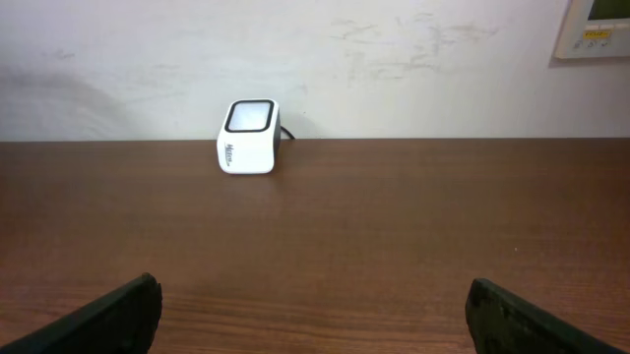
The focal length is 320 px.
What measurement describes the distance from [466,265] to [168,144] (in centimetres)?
57.4

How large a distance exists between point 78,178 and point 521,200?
68.2 centimetres

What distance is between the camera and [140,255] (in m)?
0.361

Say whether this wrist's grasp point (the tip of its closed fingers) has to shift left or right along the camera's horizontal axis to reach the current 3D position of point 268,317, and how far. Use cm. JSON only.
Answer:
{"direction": "left", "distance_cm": 3.9}

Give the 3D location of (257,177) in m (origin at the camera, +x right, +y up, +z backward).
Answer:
(-0.086, -0.003, -0.506)

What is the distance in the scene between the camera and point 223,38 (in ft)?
1.840

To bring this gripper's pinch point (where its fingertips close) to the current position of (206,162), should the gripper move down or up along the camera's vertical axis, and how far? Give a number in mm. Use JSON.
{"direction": "up", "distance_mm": 58}

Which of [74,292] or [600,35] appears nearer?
[74,292]

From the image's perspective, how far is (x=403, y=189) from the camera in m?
0.454

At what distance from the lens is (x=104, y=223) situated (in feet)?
1.373

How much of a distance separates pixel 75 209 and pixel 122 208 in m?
0.071

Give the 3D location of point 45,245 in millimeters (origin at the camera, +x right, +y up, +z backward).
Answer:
(-325, -85, -386)

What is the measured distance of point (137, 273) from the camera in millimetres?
337

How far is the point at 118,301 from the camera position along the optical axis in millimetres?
76

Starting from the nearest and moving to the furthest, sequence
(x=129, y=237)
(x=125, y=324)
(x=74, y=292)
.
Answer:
(x=125, y=324), (x=74, y=292), (x=129, y=237)

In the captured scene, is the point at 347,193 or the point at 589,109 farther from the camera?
the point at 589,109

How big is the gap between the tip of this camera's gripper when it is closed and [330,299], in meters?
0.216

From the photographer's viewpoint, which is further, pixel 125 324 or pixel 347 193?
pixel 347 193

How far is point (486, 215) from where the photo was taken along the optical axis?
1.277 feet

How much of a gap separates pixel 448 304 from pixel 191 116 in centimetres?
56.0

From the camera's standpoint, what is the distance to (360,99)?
591 millimetres

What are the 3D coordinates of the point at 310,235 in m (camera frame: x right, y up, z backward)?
(-0.002, -0.070, -0.376)

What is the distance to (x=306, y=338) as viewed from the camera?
0.859 ft

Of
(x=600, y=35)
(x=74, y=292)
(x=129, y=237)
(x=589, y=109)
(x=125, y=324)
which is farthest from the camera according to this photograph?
(x=589, y=109)

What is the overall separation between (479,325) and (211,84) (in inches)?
23.92

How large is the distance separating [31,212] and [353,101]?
0.534 m

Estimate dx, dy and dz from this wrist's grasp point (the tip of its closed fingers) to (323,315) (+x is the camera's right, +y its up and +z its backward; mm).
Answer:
(10, -88, -186)
